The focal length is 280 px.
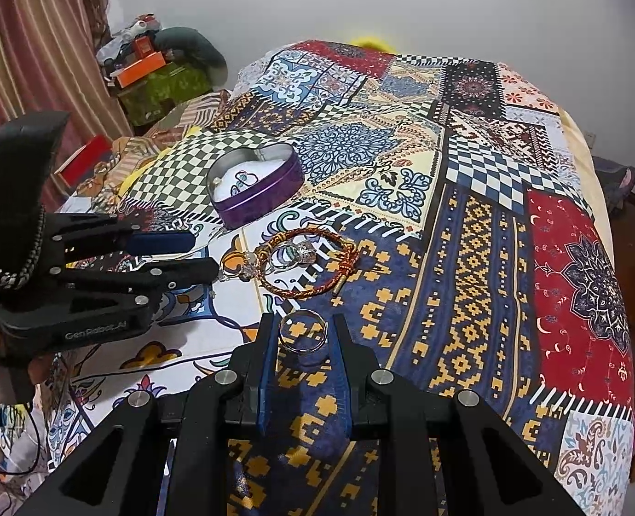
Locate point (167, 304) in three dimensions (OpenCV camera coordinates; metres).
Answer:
(-0.101, 0.032, 0.171)

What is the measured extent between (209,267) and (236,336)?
56mm

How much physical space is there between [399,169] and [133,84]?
5.424 feet

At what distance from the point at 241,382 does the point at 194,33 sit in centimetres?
177.8

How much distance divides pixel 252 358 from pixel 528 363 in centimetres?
14.6

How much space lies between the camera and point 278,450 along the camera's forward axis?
0.092 meters

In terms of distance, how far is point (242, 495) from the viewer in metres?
0.077

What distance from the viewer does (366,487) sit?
87 mm

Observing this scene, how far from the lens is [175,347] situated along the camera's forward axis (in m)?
0.144

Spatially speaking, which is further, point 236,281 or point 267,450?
point 236,281

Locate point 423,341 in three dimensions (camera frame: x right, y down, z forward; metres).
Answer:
(0.052, 0.040, 0.128)

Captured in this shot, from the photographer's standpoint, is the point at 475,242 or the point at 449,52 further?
the point at 449,52

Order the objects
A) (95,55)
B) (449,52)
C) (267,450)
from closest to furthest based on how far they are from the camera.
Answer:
(267,450), (449,52), (95,55)

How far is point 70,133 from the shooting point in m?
1.114

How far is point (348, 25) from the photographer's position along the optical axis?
1016 millimetres

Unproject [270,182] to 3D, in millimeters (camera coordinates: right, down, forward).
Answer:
(-42, -69, 250)

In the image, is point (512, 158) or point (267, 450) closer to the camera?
point (267, 450)

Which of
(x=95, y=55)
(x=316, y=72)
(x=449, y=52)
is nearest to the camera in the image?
(x=316, y=72)

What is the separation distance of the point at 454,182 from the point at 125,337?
25.9 cm

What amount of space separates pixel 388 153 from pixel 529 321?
0.187 meters

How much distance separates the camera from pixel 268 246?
0.646 feet

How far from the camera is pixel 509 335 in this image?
133 millimetres

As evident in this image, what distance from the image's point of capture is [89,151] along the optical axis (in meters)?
0.879
